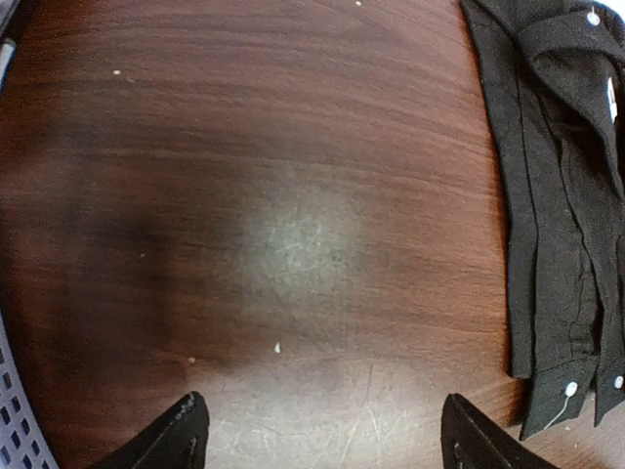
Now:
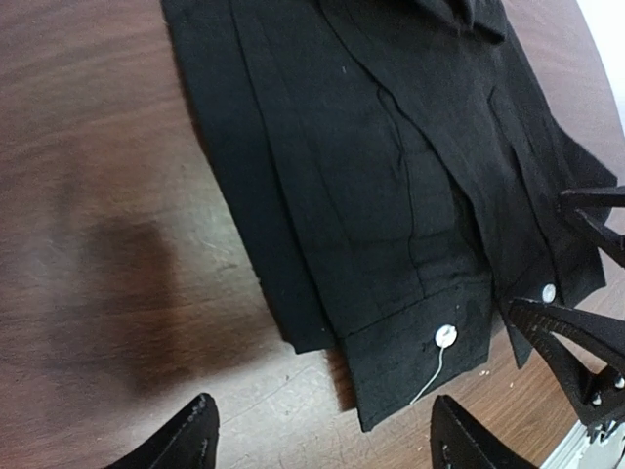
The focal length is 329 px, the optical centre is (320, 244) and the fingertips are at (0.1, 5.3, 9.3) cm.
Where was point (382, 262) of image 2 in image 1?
[560, 333]
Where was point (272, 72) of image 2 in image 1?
[542, 202]
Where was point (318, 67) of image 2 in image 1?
[557, 206]
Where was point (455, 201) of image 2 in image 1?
[596, 308]
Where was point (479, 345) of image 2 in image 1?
[580, 402]
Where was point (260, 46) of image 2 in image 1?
[537, 182]
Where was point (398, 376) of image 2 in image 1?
[546, 408]
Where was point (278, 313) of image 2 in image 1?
[513, 349]
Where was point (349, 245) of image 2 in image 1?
[552, 319]
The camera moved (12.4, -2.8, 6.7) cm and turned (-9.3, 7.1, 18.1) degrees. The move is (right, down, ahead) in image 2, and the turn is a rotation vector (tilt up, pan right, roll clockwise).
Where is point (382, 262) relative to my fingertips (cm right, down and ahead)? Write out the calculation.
Match in image 1: (560, 333)
Lens distortion: too large to triangulate
Depth ≈ 13.8 cm
Right of the camera = (x - centre x) * depth / focal length = (382 - 320) * 13.8 / 329 = 2.6 cm
Down from the camera = (y - centre y) * depth / focal length = (262 - 244) * 13.8 / 329 = 0.8 cm
From the fingertips = (right, down, depth) - fingertips = (2.6, 0.8, 13.8) - (0.1, 5.3, 9.3) = (2.5, -4.5, 4.5) cm
Would closing now pinch that exact spot? no
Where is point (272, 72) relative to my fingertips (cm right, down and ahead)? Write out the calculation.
Match in image 1: (542, 202)
Lens distortion: too large to triangulate
Depth ≈ 12.5 cm
Right of the camera ≈ -2.0 cm
Down from the camera ≈ -7.2 cm
From the fingertips = (right, down, depth) - fingertips = (-2.0, -7.2, 12.5) - (0.1, 5.3, 9.3) = (-2.1, -12.5, 3.2) cm
Would closing now pinch that exact spot? no
